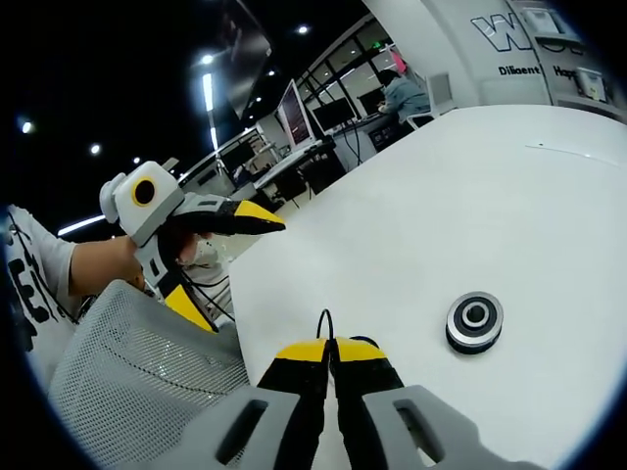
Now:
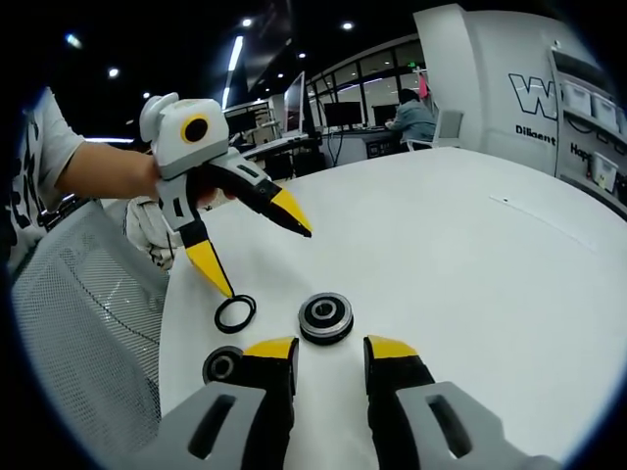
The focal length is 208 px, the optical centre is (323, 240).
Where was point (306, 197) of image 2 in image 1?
[354, 202]
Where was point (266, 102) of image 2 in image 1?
[255, 128]
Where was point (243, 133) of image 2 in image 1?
[245, 165]
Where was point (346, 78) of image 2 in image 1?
[322, 80]
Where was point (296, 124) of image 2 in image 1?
[305, 134]
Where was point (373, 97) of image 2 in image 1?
[354, 88]
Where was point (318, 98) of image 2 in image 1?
[306, 106]
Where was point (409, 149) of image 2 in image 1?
[412, 126]
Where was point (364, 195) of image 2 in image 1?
[416, 181]
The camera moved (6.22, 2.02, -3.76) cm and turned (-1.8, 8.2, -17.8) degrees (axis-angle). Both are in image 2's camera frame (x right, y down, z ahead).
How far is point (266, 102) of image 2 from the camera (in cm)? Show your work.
In image 1: (255, 128)
Lens distortion: too large to triangulate
Estimated depth ≈ 433.6 cm
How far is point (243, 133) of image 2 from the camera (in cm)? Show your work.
In image 1: (245, 165)
Lens distortion: too large to triangulate
Estimated depth ≈ 283.8 cm
